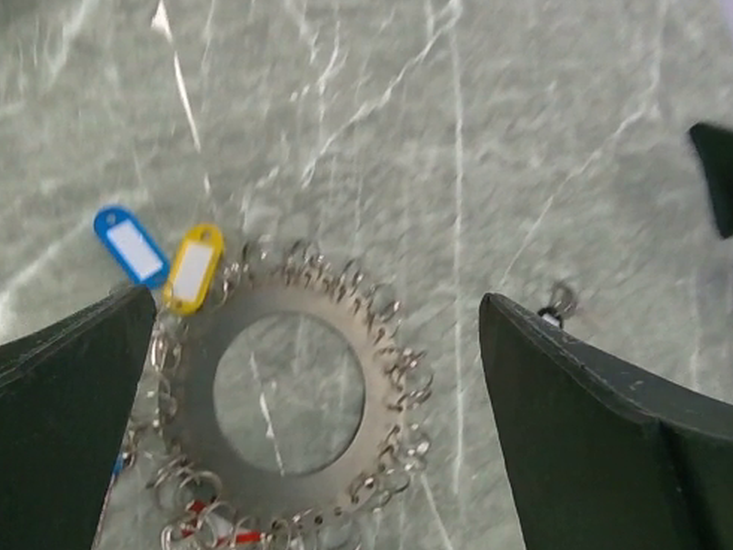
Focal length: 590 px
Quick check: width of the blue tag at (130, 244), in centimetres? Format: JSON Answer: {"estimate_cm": 2}
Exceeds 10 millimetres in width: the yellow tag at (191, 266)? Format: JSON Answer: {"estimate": true}
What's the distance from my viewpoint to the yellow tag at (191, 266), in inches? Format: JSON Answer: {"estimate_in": 12}
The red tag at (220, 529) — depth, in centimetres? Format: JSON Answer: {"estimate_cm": 28}
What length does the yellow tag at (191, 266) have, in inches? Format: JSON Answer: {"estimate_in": 2}
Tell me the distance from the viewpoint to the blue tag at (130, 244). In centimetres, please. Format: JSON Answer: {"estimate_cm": 30}
